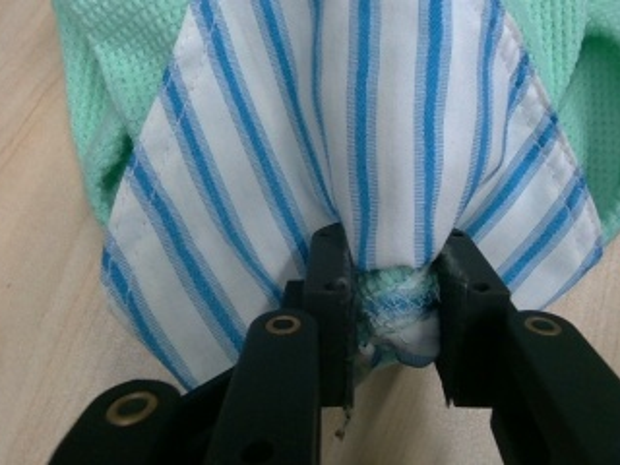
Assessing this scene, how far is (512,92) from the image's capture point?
0.09m

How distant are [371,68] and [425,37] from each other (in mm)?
11

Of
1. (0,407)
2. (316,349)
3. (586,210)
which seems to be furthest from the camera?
(0,407)

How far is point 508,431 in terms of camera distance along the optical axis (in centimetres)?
6.8

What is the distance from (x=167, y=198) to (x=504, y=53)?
7.8cm

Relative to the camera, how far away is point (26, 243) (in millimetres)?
118

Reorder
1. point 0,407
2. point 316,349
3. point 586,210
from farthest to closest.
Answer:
point 0,407
point 586,210
point 316,349

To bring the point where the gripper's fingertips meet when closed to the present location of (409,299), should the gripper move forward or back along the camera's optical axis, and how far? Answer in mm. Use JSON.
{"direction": "back", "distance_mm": 28}

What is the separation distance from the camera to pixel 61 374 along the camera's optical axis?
0.364 feet

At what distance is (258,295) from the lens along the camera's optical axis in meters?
0.10

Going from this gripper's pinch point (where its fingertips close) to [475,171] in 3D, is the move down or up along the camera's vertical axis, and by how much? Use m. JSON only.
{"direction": "up", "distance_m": 0.019}

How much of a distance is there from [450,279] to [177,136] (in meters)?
0.06

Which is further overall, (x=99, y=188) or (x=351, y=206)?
(x=99, y=188)

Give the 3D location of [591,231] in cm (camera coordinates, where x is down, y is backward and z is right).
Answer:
(0.0, -9.2, 6.6)

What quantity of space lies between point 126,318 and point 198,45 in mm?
63

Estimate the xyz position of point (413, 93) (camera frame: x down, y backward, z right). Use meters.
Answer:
(-0.025, -0.075, 0.019)

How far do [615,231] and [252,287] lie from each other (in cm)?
9.9

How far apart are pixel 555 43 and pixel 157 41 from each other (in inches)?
3.55

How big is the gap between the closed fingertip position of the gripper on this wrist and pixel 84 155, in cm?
8.8

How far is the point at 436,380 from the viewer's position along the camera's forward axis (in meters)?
0.11

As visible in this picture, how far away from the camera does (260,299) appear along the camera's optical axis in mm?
95

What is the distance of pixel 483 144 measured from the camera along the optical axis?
80 millimetres

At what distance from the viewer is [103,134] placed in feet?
0.34

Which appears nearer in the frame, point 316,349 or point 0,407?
point 316,349

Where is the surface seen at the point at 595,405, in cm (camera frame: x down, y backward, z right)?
(2.2, -5.0, 3.6)

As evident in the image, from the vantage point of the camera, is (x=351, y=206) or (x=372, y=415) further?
(x=372, y=415)

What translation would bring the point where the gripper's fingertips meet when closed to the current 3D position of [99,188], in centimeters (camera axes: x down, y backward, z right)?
(-1.8, -0.1, -7.5)
